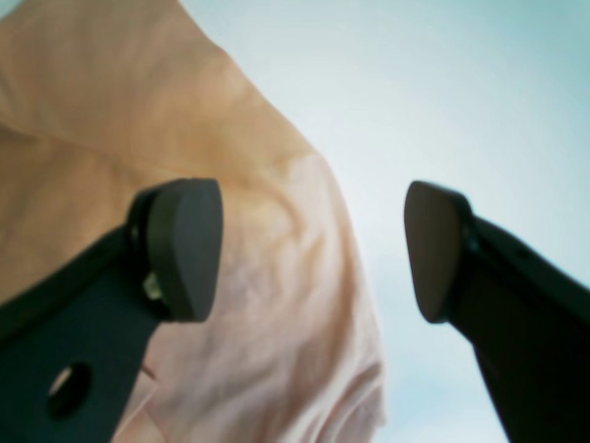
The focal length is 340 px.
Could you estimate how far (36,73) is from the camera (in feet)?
0.726

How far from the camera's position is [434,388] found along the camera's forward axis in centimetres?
19.5

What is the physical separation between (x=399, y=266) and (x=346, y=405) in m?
0.088

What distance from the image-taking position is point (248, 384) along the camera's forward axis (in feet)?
0.637

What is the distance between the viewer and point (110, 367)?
0.235 ft

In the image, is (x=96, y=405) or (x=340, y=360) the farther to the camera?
(x=340, y=360)

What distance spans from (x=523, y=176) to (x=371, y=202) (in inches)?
4.09

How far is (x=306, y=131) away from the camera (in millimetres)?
223

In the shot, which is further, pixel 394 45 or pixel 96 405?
pixel 394 45

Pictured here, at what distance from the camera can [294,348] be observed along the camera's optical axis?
198mm

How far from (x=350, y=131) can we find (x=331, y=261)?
3.44 inches

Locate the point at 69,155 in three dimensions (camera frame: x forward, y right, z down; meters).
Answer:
(0.209, -0.136, -0.039)

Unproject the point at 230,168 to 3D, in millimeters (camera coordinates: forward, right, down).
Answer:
(213, -40, -33)

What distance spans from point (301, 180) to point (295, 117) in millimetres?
45

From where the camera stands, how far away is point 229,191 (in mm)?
210

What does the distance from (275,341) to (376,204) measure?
0.105 m

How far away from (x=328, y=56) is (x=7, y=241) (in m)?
0.230

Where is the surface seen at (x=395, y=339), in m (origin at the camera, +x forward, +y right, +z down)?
(0.200, 0.061, 0.071)

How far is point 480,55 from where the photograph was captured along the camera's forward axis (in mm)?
232

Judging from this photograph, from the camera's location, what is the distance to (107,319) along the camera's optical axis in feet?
0.231
